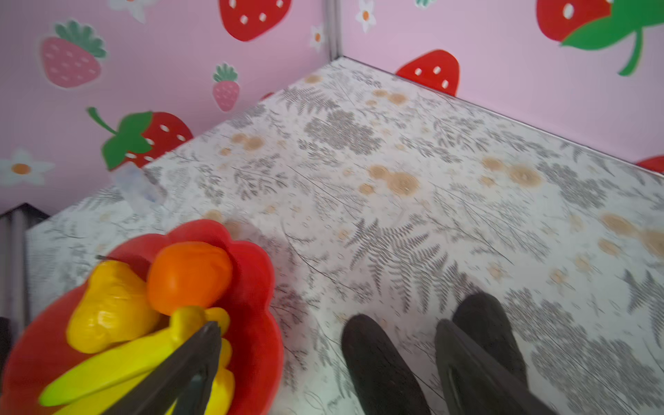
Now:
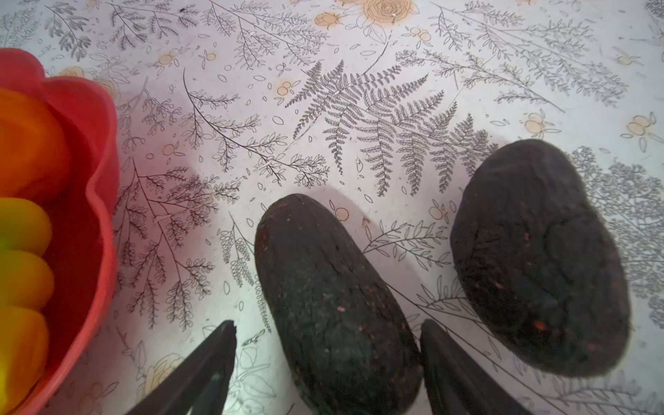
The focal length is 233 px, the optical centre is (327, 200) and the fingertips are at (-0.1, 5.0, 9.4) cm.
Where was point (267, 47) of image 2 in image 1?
[331, 205]
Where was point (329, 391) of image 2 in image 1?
out of view
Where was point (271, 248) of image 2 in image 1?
[355, 347]
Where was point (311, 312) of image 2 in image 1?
[379, 384]
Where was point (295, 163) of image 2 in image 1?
[352, 286]
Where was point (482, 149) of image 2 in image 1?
[464, 285]
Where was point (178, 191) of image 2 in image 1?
[283, 300]
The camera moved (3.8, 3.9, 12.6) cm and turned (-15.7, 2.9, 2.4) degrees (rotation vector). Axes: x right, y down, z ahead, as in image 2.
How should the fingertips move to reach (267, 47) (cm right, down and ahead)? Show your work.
Same point in image 1: (331, 205)
Lens distortion: small, but non-square pixels can throw off triangulation
Depth by eye ≈ 20.1 cm
Right of the camera ≈ -5.2 cm
Down from the camera ≈ -12.4 cm
From the fingertips = (right, down, depth) - fingertips = (-5.2, -12.4, 20.1) - (-0.1, 5.0, 9.4) = (-5.1, -17.4, 10.7) cm
Between the fingers? no
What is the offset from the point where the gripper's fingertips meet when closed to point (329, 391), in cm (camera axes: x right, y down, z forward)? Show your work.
Same point in image 1: out of view, so can't triangulate
Depth by eye ≈ 7.6 cm
Right of the camera ≈ 0.0 cm
Down from the camera ≈ 5.8 cm
From the fingertips = (right, down, depth) - fingertips = (0.0, 5.8, 7.6) - (-0.1, 5.0, 9.4) = (0.1, 0.8, -1.8) cm
Between the fingers? yes
